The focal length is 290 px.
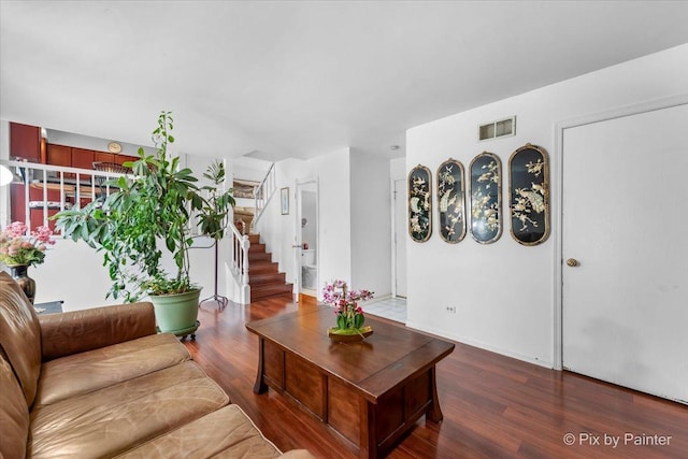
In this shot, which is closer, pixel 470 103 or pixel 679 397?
pixel 679 397

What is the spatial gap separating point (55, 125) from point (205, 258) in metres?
2.37

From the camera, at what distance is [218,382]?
7.54 feet

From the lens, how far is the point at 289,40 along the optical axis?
191 cm

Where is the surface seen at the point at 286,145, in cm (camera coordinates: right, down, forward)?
(-84, -123, 429)

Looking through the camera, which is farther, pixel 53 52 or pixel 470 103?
pixel 470 103

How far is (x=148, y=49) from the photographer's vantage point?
2.00 metres

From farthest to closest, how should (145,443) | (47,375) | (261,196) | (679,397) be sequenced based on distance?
1. (261,196)
2. (679,397)
3. (47,375)
4. (145,443)

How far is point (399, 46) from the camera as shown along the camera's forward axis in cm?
198

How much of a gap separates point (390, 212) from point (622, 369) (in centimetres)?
336

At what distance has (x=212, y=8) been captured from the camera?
1626 millimetres

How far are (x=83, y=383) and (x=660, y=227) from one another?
3600mm

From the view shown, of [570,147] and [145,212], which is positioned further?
[145,212]

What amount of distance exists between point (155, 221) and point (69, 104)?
137 cm

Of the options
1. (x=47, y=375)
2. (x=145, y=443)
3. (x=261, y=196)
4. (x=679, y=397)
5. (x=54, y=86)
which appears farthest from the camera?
(x=261, y=196)

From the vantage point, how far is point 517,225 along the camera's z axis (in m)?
2.66

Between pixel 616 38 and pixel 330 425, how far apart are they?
9.84ft

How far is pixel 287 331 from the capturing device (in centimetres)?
202

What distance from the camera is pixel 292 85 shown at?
98.4 inches

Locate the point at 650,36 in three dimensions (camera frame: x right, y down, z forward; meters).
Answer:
(1.97, -1.24, 1.88)

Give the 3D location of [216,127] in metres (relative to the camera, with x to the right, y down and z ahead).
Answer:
(-1.53, -1.23, 3.52)

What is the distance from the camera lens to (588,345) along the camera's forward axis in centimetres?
231

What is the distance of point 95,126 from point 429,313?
14.5ft
